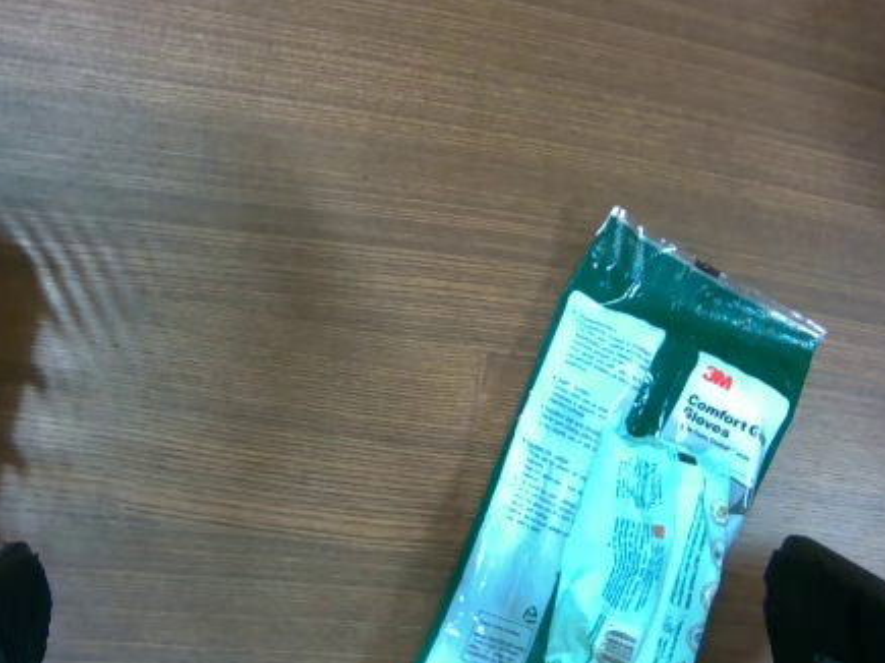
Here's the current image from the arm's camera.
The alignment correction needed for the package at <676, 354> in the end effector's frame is 5.0 inches right and 3.0 inches down.
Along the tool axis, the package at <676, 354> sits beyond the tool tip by 8.7 inches.
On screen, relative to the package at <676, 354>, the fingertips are lower.
